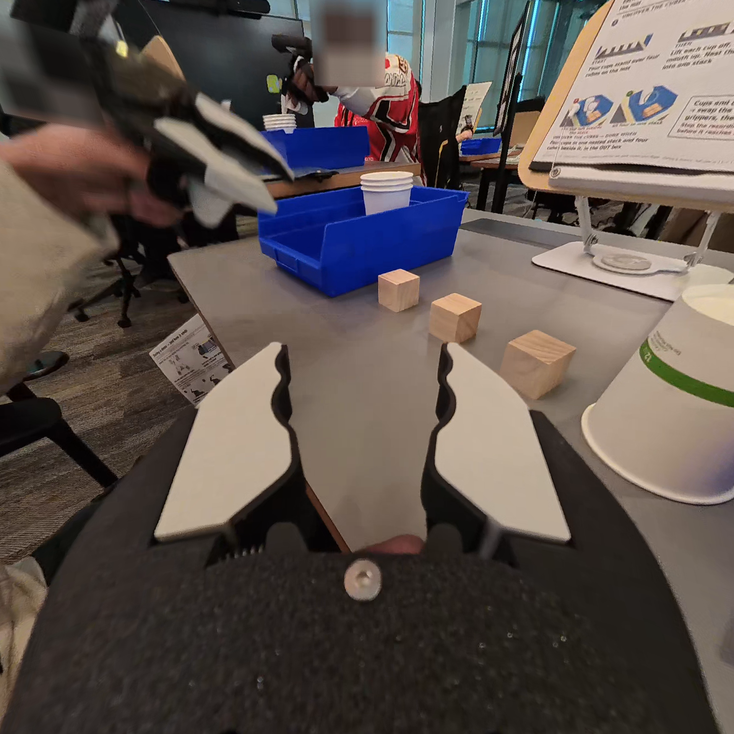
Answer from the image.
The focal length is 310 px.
1. between the grey table @ <357, 377> and the blue bin @ <357, 242> which is further from camera
Reply in plain English.
Looks like the blue bin.
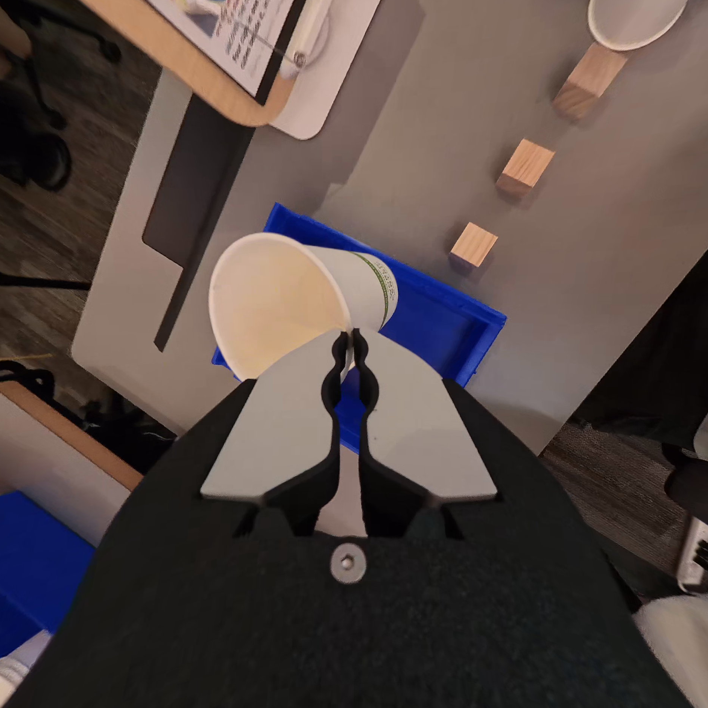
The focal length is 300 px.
2. between the white paper cup @ <293, 300> and the spot at <120, 561> which is further from camera
Reply in plain English.
Looks like the white paper cup @ <293, 300>.
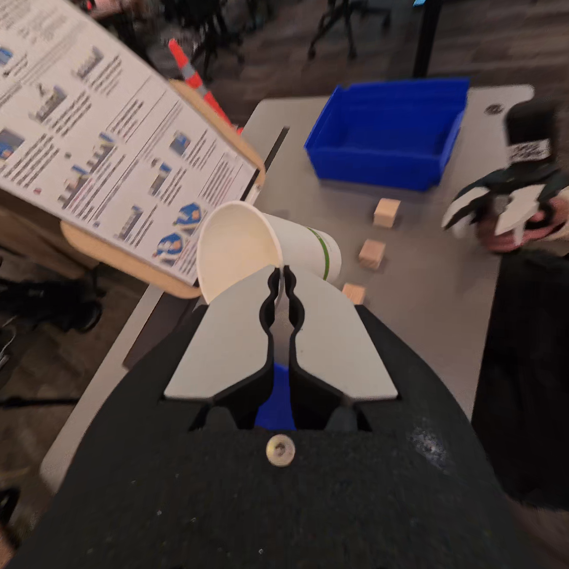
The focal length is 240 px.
3. between the white paper cup @ <261, 246> and the spot at <265, 41> which is further from camera
Reply in plain English.
Looks like the spot at <265, 41>.
